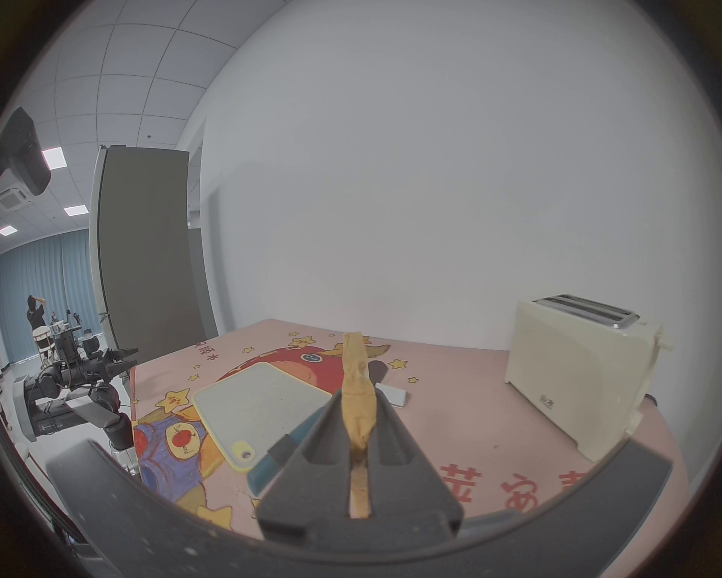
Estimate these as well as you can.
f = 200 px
Q1. What's the range from the camera to the spot at (219, 321)? Answer in a sentence.
A1. The spot at (219, 321) sits about 124.9 cm away.

Q2. Give me the direct distance from the spot at (209, 362) to the spot at (263, 391). Tell me briefly.
A2. About 26.0 cm apart.

Q3. Find which of the spot at (217, 296) and the spot at (263, 391) lies farther from the camera. Answer in a sentence.
A3. The spot at (217, 296) is more distant.

Q4. From the camera's point of view, is the spot at (301, 213) or the spot at (209, 362) farther away? Tell me briefly.
A4. Farther: the spot at (301, 213)

Q5. Say how far the spot at (219, 321) is from the spot at (383, 304). Tell me briefly.
A5. About 132.8 cm apart.

Q6. Measured from the camera, is the spot at (458, 419) farther than the spot at (383, 304)? Write 1 for yes and 0 for no.
A6. 0

Q7. I need the actual distance from the spot at (217, 296) to the spot at (301, 213), not the on-screen one. Tell me briefly.
A7. roughly 100.6 cm

